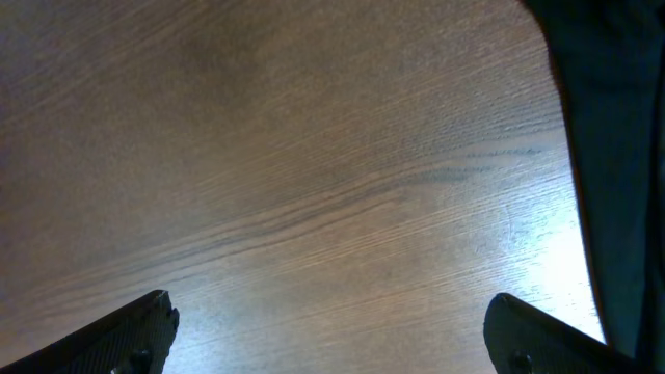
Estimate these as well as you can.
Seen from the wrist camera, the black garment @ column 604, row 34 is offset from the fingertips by 6.3 in right.
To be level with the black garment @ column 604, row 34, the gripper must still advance 5.7 in.
